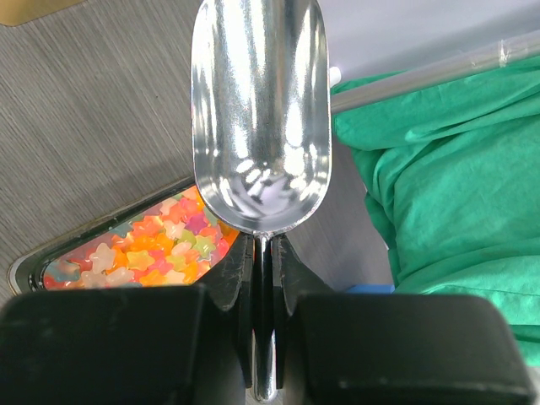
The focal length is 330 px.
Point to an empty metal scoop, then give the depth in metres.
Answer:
(260, 110), 0.141 metres

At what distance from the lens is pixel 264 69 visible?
13.7 centimetres

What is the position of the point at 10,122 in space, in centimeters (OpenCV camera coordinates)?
(-17.1, -5.2, 21.5)

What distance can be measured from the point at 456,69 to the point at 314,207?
0.280m

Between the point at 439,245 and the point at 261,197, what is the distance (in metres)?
0.264

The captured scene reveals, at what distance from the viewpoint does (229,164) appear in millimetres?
144

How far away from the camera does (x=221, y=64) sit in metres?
0.137

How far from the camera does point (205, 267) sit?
0.310 metres

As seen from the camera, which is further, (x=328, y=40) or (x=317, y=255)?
(x=328, y=40)

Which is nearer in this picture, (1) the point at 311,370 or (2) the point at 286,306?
(1) the point at 311,370

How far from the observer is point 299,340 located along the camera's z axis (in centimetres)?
4.8

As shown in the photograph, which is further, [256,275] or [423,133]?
[423,133]

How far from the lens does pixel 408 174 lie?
15.44 inches

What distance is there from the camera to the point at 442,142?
1.289ft

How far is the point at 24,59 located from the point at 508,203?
430mm

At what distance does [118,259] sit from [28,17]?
0.179 metres

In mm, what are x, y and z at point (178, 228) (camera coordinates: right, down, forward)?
(-82, 23, 293)

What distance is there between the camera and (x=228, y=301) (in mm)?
73
